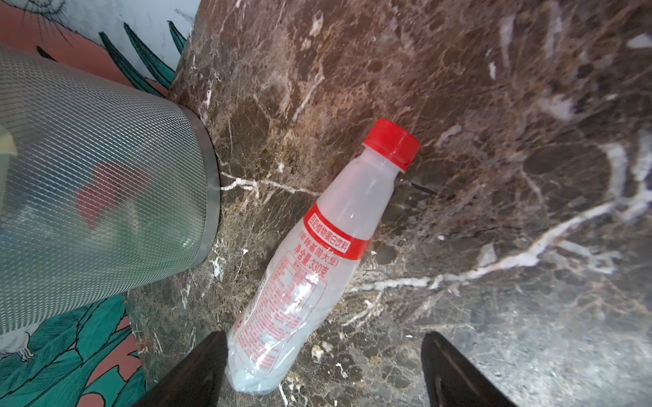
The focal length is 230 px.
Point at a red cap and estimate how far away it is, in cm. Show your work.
Location: (390, 139)
Edges: (372, 128), (414, 157)
Apparent size = sqrt((414 - 372)^2 + (157 - 128)^2) = 51 px
Physical size ≈ 2.9 cm
Depth = focal length * physical size / apparent size = 230 * 2.9 / 51 = 13.1 cm
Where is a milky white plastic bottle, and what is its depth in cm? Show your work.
Location: (315, 260)
Edges: (284, 239), (351, 277)
Apparent size = sqrt((351 - 284)^2 + (277 - 239)^2) = 77 px
Physical size ≈ 4.9 cm
Depth = focal length * physical size / apparent size = 230 * 4.9 / 77 = 14.6 cm
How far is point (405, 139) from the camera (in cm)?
12.6
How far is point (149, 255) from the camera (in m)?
0.228
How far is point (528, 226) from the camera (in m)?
0.118
